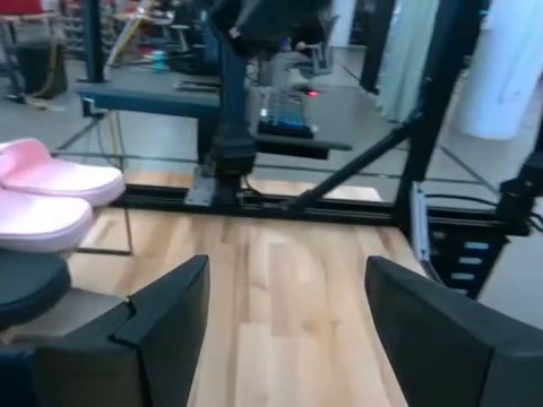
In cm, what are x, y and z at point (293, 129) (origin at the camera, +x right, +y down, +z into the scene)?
(6.1, -20.9, 103.9)

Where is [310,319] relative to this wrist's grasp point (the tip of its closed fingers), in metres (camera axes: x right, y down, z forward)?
(0.051, 0.148, 0.423)

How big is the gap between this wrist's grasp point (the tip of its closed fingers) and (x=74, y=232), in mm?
319

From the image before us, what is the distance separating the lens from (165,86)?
98.9 cm

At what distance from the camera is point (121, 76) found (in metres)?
1.015

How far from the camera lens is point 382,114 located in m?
3.528

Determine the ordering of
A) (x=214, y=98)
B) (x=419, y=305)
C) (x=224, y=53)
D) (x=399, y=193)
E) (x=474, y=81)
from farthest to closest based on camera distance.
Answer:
(x=474, y=81) → (x=214, y=98) → (x=399, y=193) → (x=224, y=53) → (x=419, y=305)

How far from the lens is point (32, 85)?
346.2 cm

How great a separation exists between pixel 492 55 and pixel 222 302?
3700 mm

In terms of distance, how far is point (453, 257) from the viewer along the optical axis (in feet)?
2.650

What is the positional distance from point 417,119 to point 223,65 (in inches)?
13.40

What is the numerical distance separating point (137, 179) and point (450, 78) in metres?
0.644

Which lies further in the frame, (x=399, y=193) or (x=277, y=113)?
(x=277, y=113)

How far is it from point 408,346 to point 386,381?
430 millimetres

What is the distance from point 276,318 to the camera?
1.733 ft

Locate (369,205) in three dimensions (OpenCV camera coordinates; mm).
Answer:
(212, 4, 808)

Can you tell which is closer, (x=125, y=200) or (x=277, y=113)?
(x=125, y=200)

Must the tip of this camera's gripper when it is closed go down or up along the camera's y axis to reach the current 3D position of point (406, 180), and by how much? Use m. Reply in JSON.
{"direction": "up", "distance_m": 0.063}

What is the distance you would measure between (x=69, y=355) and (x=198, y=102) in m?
0.955

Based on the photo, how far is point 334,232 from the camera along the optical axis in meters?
0.756

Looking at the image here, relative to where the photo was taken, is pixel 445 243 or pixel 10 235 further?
pixel 445 243

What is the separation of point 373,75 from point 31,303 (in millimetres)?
3929

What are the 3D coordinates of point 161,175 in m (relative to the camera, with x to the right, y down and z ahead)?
(-0.258, -0.065, 0.845)

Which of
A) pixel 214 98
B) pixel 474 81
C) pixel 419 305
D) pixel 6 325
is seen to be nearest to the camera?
pixel 419 305

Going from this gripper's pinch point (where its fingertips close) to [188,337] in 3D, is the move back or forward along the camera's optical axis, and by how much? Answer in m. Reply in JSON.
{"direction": "back", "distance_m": 0.027}

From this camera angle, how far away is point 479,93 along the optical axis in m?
3.450

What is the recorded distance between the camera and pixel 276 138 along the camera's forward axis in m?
1.036
